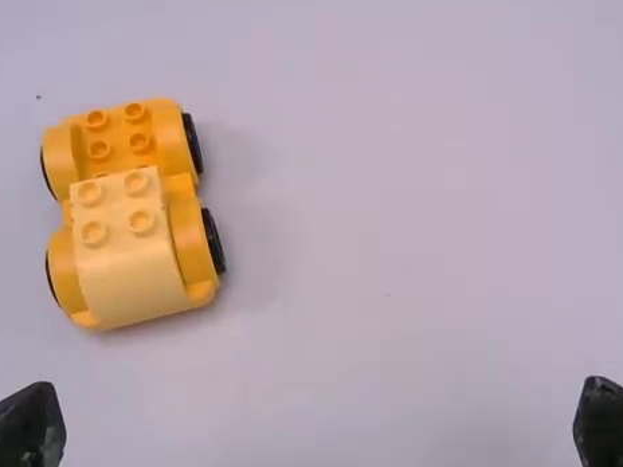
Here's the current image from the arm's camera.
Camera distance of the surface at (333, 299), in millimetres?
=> roughly 211 millimetres
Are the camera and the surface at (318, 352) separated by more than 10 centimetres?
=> yep
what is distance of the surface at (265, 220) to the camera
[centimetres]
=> roughly 22.6 centimetres
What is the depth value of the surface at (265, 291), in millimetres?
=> roughly 212 millimetres
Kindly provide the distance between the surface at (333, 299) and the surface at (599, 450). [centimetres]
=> roughly 13.0 centimetres
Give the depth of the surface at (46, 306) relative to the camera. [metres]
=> roughly 0.209 metres
